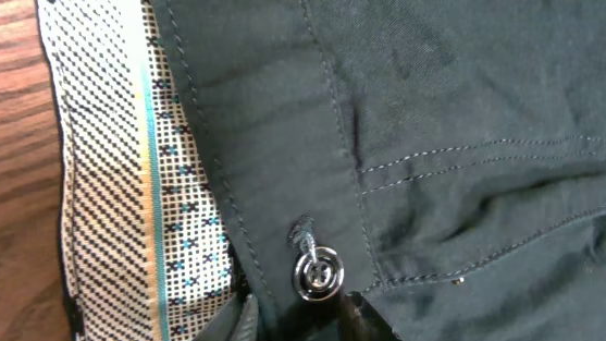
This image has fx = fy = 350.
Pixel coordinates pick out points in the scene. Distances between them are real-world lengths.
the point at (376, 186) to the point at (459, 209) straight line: 3.8 cm
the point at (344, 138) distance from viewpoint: 11.1 cm
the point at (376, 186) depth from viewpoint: 11.6 cm
